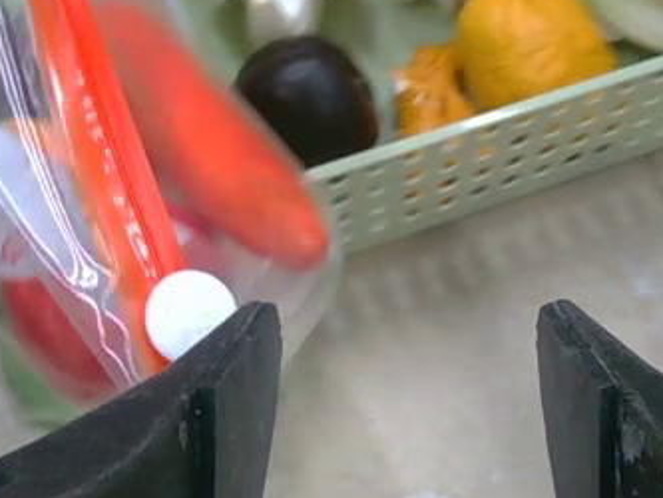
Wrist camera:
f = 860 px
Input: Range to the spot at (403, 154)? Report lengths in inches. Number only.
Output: 11.8
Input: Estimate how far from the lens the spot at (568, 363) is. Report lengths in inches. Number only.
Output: 4.7
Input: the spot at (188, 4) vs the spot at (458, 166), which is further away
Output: spot at (188, 4)
